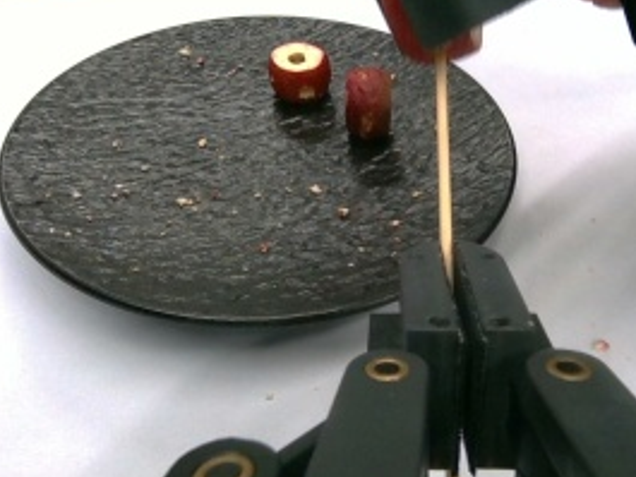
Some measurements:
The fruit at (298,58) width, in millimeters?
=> 28
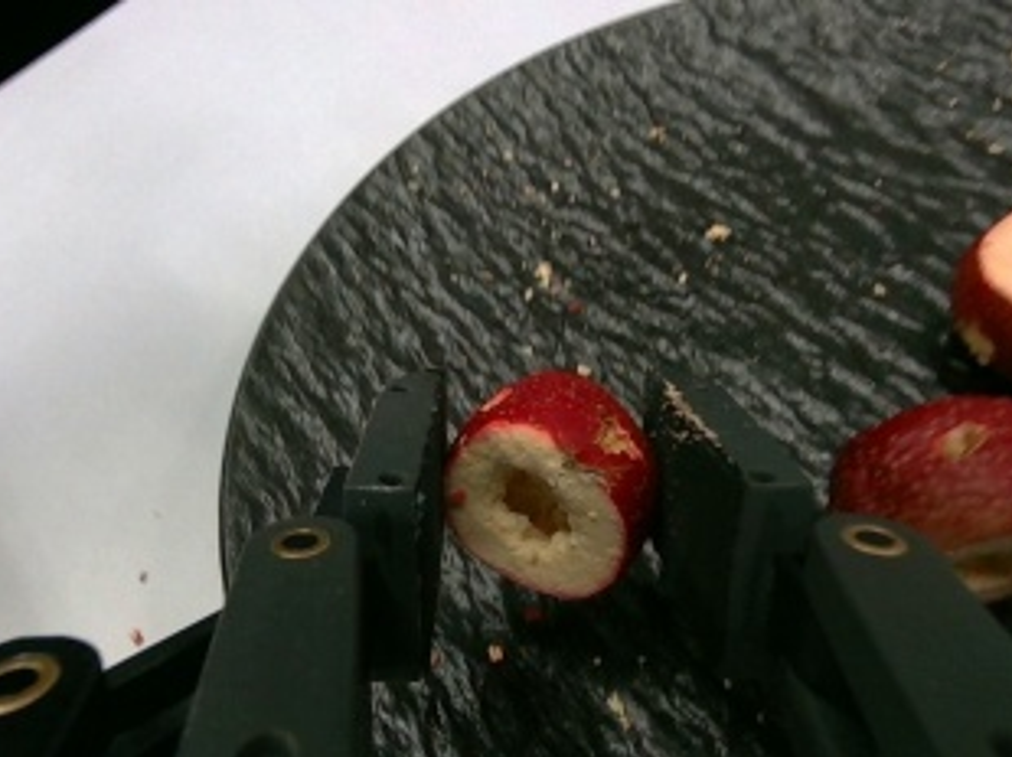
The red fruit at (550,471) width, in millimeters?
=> 25
